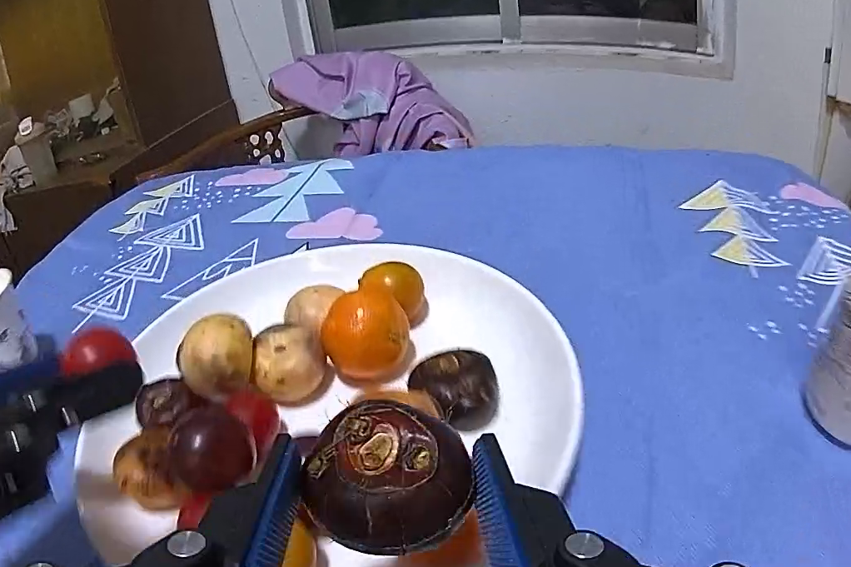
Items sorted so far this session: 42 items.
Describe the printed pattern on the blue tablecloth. It has triangular tree shapes in white, yellow and light blue, along with pink clouds and small white dots.
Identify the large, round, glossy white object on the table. A plate
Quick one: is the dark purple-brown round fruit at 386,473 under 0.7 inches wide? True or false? False
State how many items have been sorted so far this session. So far, 42 items have been sorted this session.
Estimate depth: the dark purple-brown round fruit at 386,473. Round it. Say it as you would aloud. Four inches
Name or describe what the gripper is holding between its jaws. A dark brown, rounded water chestnut
